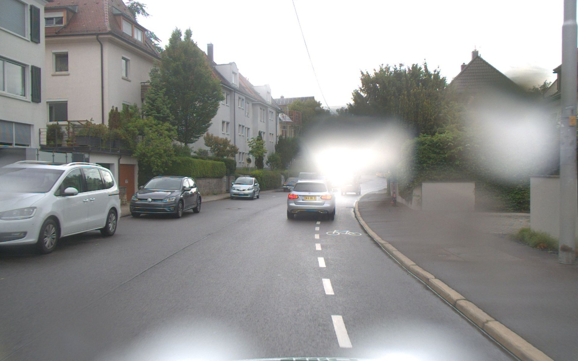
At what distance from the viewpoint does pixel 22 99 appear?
23675mm

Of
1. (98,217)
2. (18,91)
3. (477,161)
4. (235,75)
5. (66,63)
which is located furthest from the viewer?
(235,75)

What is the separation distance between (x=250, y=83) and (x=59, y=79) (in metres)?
36.6

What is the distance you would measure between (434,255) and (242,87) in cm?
5453

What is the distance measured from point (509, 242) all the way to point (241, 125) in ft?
146

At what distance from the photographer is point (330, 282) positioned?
708cm

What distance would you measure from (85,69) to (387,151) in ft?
66.8

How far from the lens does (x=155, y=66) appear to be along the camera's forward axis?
106 ft

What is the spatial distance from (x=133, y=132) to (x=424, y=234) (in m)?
21.4

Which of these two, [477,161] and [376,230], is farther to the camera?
[477,161]

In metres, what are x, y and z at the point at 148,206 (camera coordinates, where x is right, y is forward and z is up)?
(-5.04, 16.90, -0.96)

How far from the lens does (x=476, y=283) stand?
6.56m

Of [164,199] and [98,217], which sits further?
[164,199]

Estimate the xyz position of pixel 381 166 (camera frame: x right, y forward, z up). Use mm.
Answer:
(6439, 35619, 746)

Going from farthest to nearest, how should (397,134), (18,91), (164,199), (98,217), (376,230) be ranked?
(397,134), (18,91), (164,199), (376,230), (98,217)

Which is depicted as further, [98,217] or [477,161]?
[477,161]

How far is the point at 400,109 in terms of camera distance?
1126 inches

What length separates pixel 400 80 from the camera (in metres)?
32.7

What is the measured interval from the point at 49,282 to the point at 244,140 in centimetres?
4770

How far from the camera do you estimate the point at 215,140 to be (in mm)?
42404

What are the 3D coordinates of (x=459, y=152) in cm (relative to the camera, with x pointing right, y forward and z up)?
(737, 2155, 106)

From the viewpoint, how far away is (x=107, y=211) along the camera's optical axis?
1164 centimetres

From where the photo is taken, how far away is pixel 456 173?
70.3 ft
